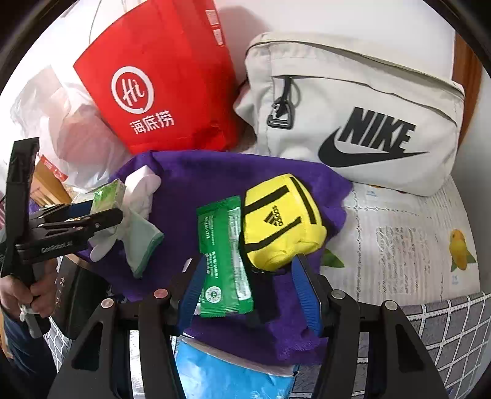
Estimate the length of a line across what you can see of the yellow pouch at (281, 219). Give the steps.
Real size ≈ 7.7 cm
Edges: (243, 238), (315, 204)
Size in the image = sqrt((315 - 243)^2 + (238 - 204)^2) = 80 px
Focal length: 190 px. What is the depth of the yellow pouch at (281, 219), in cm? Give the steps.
Distance = focal length * real size / size in the image = 190 * 7.7 / 80 = 18.3 cm
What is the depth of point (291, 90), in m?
0.176
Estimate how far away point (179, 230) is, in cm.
22.7
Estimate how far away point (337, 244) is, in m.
0.183
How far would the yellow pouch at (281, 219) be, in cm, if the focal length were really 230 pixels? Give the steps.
Distance = focal length * real size / size in the image = 230 * 7.7 / 80 = 22.1 cm
